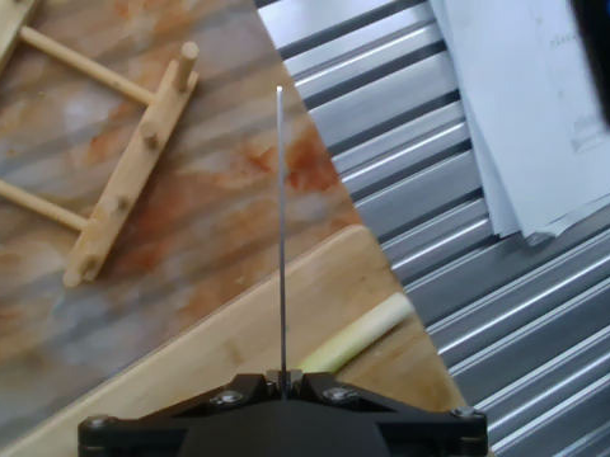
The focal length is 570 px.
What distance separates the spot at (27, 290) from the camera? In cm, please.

It's about 38.0 centimeters away.

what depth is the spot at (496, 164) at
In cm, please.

It's about 46.4 centimeters away.

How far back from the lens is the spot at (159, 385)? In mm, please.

About 391 millimeters.

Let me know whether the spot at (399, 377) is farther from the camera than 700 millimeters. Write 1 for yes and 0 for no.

0

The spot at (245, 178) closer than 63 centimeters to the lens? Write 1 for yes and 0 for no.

1

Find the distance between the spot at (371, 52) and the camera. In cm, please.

It's 43.6 centimeters away.

